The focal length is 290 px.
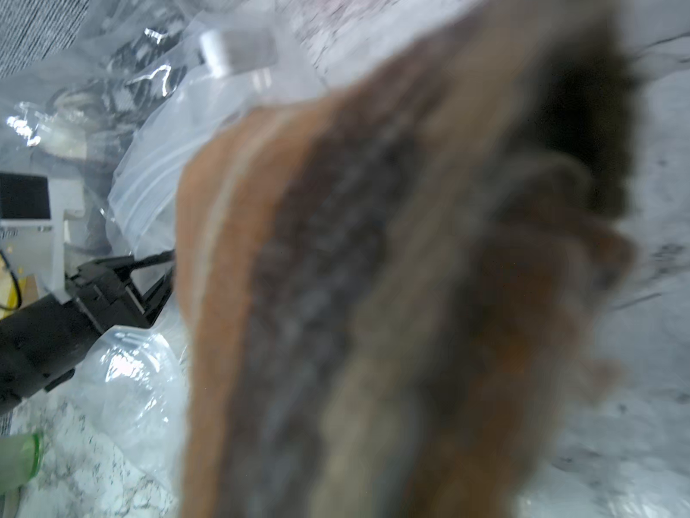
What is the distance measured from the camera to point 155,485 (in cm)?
30.2

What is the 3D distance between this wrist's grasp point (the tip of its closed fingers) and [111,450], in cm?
41.2

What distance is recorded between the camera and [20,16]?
0.48 metres

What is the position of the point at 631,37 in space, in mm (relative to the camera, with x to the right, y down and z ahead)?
(153, -110, 149)

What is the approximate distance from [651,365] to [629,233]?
58 millimetres

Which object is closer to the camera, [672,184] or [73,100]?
[672,184]

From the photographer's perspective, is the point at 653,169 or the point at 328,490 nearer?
the point at 328,490

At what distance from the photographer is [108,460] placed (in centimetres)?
35.2

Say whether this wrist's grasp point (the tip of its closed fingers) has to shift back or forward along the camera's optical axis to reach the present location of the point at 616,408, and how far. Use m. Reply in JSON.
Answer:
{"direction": "forward", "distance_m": 0.038}

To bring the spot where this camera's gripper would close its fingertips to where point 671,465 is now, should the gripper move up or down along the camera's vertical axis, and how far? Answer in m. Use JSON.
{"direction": "down", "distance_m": 0.034}

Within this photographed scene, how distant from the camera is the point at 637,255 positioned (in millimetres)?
137

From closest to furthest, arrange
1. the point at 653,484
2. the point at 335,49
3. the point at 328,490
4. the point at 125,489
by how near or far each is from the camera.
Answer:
the point at 328,490 → the point at 653,484 → the point at 335,49 → the point at 125,489

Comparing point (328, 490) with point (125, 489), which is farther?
point (125, 489)

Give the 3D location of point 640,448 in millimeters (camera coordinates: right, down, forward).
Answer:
(133, 79, 129)

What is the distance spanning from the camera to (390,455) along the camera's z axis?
0.187 feet

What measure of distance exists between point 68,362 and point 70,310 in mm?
37

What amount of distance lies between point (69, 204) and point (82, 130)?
20.8 centimetres

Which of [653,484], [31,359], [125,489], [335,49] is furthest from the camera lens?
[125,489]

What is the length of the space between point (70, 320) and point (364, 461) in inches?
10.22

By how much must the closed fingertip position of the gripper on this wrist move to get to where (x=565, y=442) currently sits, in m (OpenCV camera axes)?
(0.107, 0.035, 0.046)

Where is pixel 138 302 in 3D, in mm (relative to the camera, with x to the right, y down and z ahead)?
(-175, 34, 250)

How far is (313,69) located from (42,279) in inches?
10.73

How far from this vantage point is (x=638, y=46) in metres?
0.15

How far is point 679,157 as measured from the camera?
134 mm

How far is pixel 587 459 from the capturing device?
0.450 ft

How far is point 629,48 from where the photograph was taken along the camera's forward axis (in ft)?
0.49

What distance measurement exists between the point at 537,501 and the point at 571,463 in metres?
0.03
